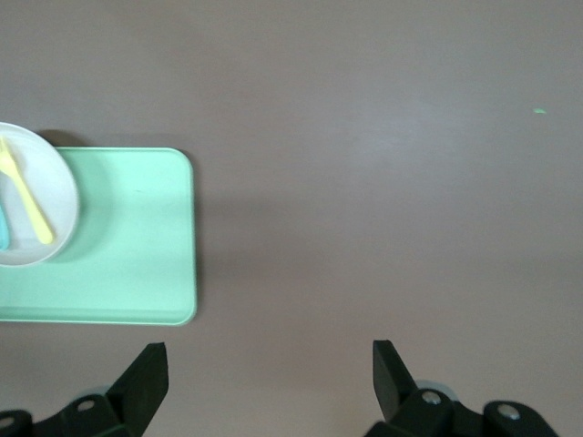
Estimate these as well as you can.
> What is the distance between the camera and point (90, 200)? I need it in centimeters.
51.6 cm
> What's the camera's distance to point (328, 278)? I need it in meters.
0.521 m
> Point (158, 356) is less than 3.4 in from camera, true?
No
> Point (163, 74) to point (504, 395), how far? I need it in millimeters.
694 mm
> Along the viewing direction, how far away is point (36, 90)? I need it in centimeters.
49.6 cm
